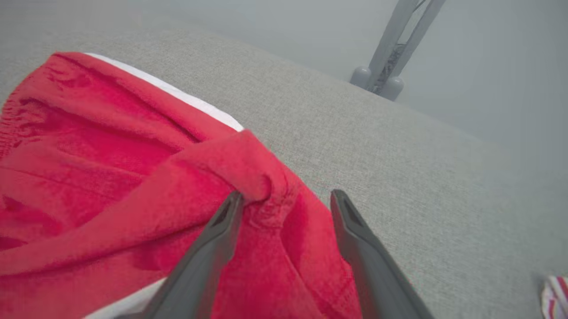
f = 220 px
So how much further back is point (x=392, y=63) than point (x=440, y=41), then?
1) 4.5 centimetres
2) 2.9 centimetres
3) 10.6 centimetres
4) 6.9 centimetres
4
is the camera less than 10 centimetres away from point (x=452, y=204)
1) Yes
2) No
2
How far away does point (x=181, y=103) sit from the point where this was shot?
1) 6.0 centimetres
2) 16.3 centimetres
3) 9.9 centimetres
2
